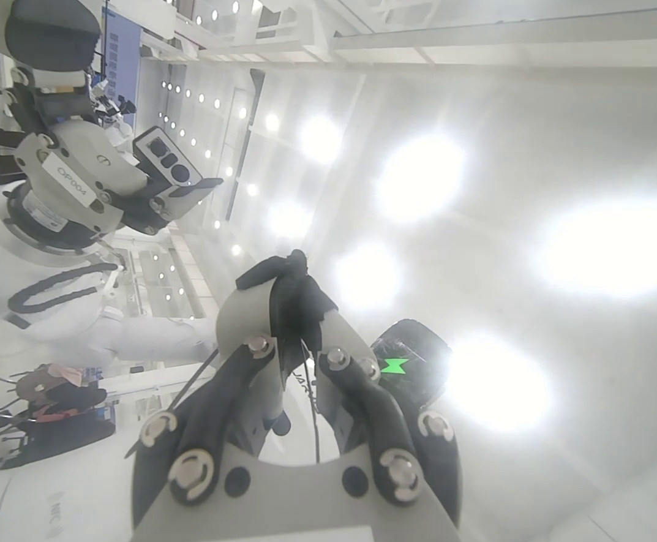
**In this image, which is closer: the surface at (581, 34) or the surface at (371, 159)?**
The surface at (581, 34)

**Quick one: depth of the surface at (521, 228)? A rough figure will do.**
Around 10 feet

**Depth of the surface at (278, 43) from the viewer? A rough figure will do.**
Around 17 feet

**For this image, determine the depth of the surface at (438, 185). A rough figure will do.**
Around 12 feet

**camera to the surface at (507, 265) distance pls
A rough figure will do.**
Around 10 feet

